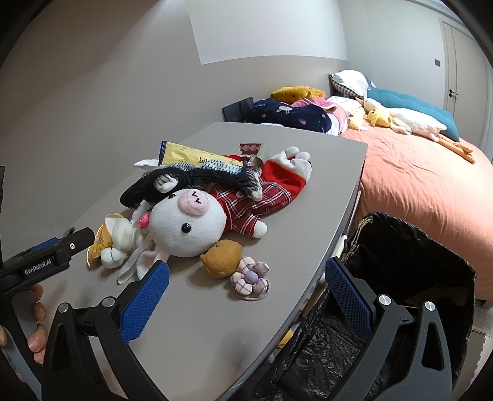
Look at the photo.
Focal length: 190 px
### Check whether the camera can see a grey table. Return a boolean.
true

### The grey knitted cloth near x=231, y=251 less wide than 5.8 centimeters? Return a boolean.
This photo doesn't show any grey knitted cloth.

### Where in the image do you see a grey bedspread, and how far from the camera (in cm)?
I can't spot any grey bedspread.

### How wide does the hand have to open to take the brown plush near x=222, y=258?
4.5 centimeters

